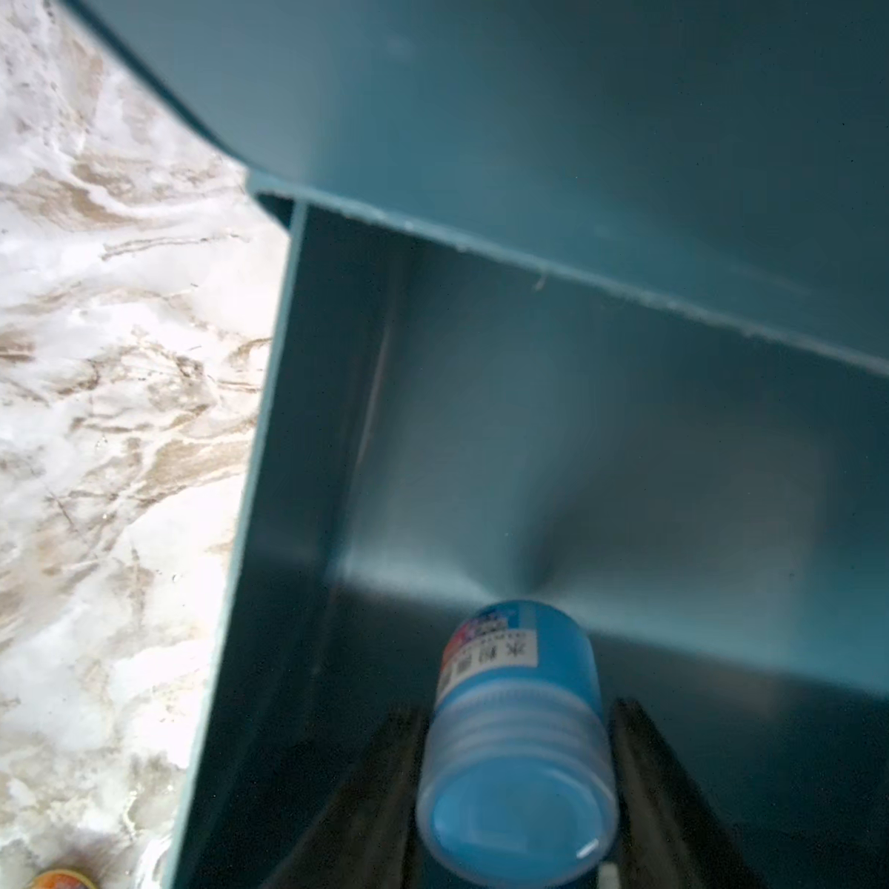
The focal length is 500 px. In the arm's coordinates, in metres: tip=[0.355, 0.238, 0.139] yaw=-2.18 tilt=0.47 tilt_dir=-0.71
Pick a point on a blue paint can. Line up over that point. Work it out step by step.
Blue paint can: pixel (517, 801)
Spot straight below the gripper: (522, 726)
Error right in the picture: about -0.002 m
Error up in the picture: about 0.001 m
Picture right, in the arm's axes = (cos(yaw), sin(yaw)) = (cos(-2.18), sin(-2.18)) = (-0.572, -0.820)
Picture up, in the arm's axes = (-sin(yaw), cos(yaw)) = (0.820, -0.572)
Move = error right * picture right + error up * picture up = -0.002 * (-0.572, -0.820) + 0.001 * (0.820, -0.572) = (0.002, 0.001) m
New position = tip + move = (0.355, 0.238) + (0.002, 0.001) = (0.357, 0.239) m
Distance to move = sqrt(0.002^2 + 0.001^2) = 0.002 m
Lined up before moving (within 0.02 m)? 0.002 < 0.02, so yes
